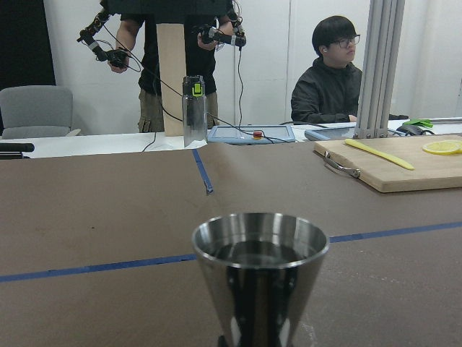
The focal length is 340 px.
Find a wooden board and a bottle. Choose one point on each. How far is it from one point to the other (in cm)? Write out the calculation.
Wooden board: at (437, 171), depth: about 49.6 cm
Bottle: at (195, 105), depth: about 91.0 cm
Offset in the image plane: about 44.3 cm
Depth offset = 91.0 - 49.6 = 41.4 cm
Straight-line distance = sqrt(offset in the image plane^2 + depth offset^2) = sqrt(44.3^2 + 41.4^2) = 60.6 cm
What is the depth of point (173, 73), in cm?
122.5
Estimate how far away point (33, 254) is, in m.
0.328
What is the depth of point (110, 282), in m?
0.288
